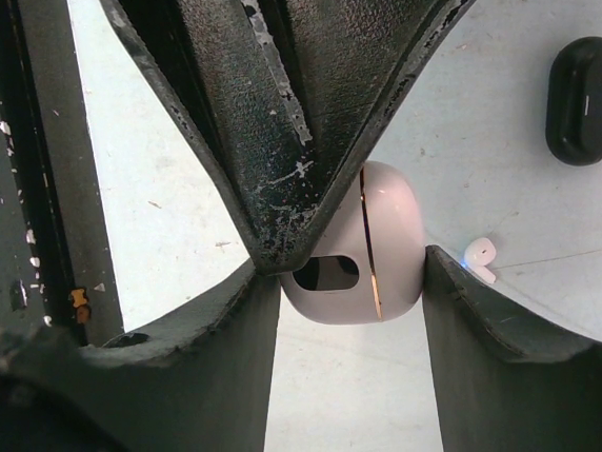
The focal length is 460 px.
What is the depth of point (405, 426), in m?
0.29
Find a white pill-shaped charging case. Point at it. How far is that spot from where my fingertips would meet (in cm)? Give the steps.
Where the fingertips would meet: at (350, 254), depth ≈ 14.9 cm
White pill-shaped charging case: at (357, 283), depth ≈ 12.8 cm
Ahead = object depth - fingertip depth = 12.8 - 14.9 = -2.1 cm
Right of the fingertips ≈ 0.2 cm
Down from the fingertips ≈ 0.6 cm
Distance = √(ahead² + right² + down²) = √((-2.1)² + 0.2² + 0.6²) = 2.2 cm
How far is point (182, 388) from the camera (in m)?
0.06
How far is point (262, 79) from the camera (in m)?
0.09
